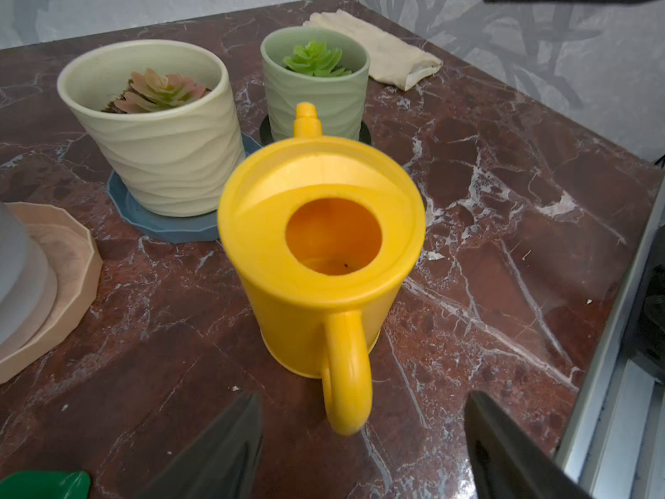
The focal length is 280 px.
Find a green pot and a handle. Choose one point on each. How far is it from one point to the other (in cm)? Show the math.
Green pot: pixel (336, 96), depth ≈ 25.1 cm
Handle: pixel (347, 364), depth ≈ 10.5 cm
Gap across the image ≈ 16.9 cm
Depth gap = 25.1 - 10.5 = 14.6 cm
Straight-line distance = sqrt(gap across the image^2 + depth gap^2) = sqrt(16.9^2 + 14.6^2) = 22.3 cm
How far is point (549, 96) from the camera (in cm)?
53.0
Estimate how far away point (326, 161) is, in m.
0.136
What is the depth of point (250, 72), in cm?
40.9
